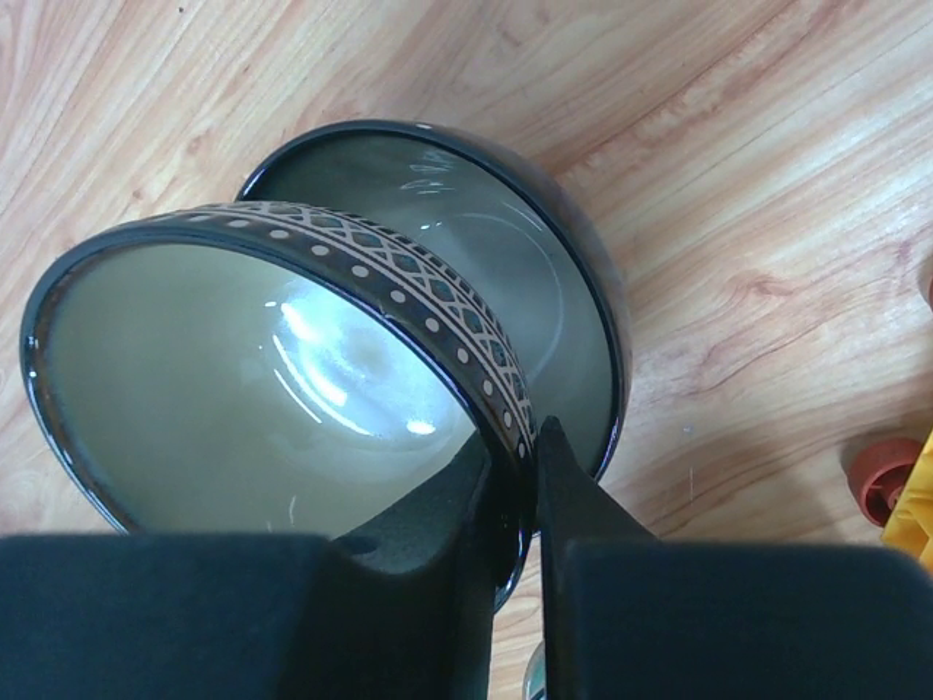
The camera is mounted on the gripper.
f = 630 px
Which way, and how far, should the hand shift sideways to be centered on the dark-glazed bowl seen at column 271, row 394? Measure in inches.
left: 2.7 in
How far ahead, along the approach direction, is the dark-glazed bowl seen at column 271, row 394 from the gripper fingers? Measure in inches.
0.6 in
